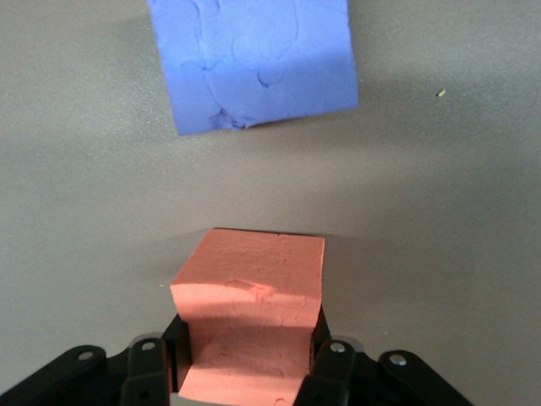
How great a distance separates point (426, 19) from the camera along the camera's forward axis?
0.486ft

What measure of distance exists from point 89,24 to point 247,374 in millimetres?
178

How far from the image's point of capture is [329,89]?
0.105 meters

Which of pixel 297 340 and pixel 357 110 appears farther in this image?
pixel 357 110

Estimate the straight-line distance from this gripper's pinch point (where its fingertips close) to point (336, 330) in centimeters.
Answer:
6.1

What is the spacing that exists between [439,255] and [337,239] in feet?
0.187

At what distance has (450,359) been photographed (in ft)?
0.653

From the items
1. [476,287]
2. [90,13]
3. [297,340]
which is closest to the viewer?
[297,340]

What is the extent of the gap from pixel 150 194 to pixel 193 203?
24 mm

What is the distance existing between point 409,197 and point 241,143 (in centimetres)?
9.2

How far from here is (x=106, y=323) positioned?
0.673ft

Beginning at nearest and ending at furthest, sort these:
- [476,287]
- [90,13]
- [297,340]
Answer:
[297,340]
[90,13]
[476,287]

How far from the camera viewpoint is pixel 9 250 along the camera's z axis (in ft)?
0.635

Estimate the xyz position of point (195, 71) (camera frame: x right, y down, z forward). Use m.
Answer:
(-0.025, -0.043, 0.105)

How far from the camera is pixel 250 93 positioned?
107mm

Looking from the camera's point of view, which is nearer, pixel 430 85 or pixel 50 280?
pixel 430 85

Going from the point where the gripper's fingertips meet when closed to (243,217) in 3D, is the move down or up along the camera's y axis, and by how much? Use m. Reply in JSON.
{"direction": "up", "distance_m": 0.056}

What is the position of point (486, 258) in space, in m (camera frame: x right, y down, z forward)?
(0.118, 0.029, 0.179)

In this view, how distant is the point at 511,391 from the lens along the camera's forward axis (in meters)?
0.203

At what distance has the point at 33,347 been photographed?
21.3 centimetres

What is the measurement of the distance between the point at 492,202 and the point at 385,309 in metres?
0.082

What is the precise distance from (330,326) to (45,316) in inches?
7.08

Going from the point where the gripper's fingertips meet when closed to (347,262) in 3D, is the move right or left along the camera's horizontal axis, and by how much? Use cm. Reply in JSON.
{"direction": "right", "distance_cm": 5.2}

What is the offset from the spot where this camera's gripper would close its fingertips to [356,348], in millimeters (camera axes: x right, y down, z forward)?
(61, 25, 36)

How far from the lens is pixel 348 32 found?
0.331 feet

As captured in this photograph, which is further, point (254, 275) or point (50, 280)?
point (50, 280)

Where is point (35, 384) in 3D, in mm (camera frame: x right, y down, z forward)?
(-68, 51, 93)
